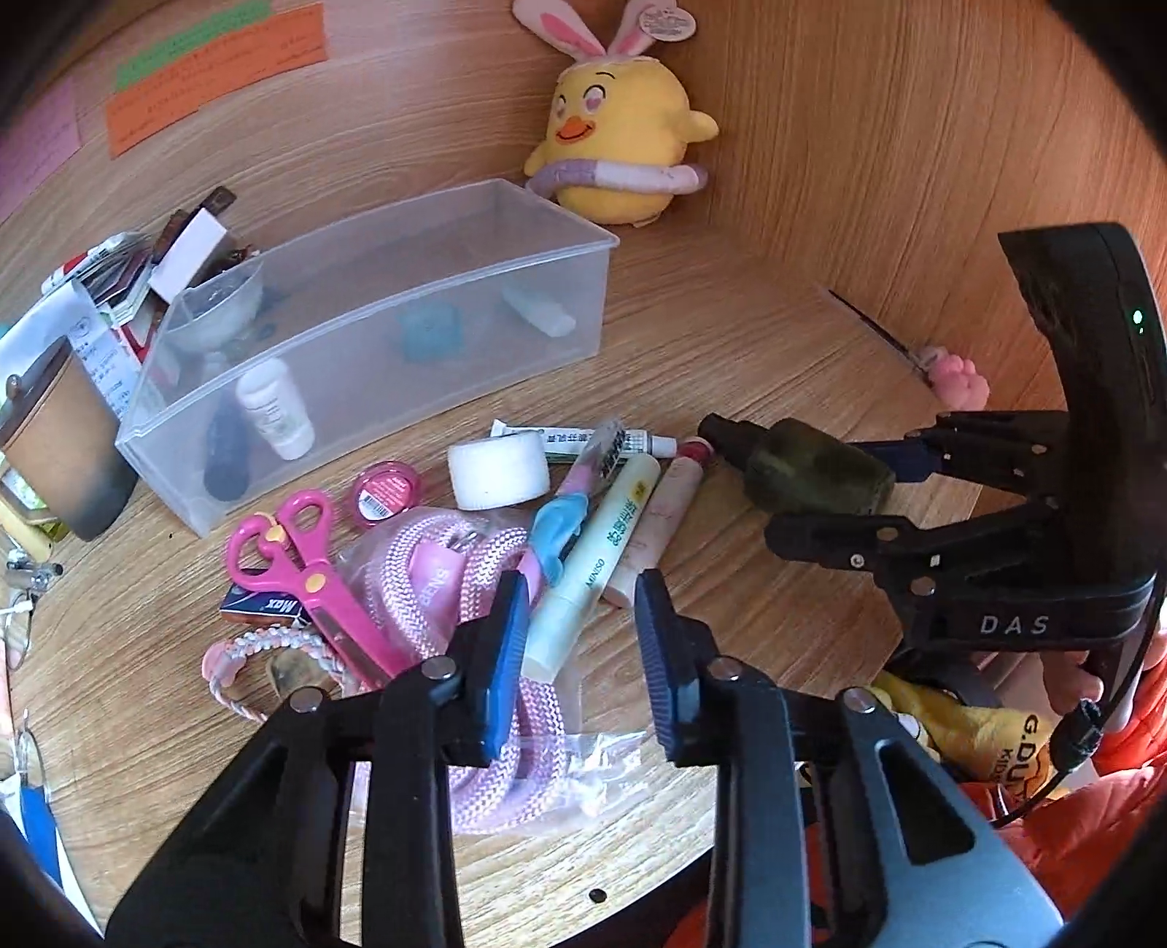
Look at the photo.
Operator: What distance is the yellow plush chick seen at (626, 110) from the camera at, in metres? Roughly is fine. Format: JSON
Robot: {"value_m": 0.28}
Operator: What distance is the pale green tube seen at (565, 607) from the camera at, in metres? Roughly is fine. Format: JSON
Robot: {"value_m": 0.13}
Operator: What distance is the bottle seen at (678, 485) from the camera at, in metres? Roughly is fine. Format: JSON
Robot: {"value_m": 0.18}
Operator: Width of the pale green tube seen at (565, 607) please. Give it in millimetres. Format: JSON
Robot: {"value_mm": 15}
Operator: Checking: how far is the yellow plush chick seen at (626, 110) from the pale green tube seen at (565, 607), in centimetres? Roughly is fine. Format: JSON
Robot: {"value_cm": 37}
